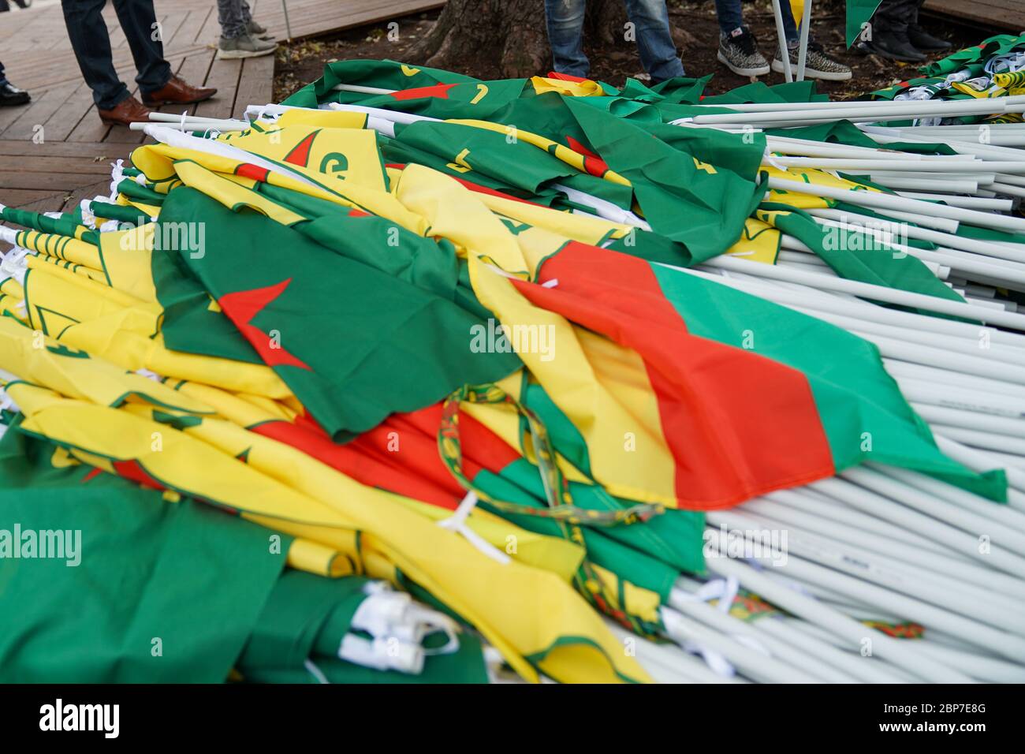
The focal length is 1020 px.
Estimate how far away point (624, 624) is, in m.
1.552
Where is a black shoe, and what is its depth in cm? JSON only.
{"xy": [895, 47], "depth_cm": 345.6}
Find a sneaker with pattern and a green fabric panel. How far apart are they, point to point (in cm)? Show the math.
Sneaker with pattern: at (815, 65), depth ≈ 332.8 cm
Green fabric panel: at (337, 319), depth ≈ 174.4 cm
Offset across the image ≈ 158.9 cm
Depth offset = 332.8 - 174.4 = 158.4 cm
Distance = √(offset across the image² + depth offset²) = √(158.9² + 158.4²) = 224.4 cm
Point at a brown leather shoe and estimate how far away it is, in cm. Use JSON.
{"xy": [178, 94], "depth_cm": 312.9}
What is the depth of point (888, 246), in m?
1.891
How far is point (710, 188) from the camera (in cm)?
199.4
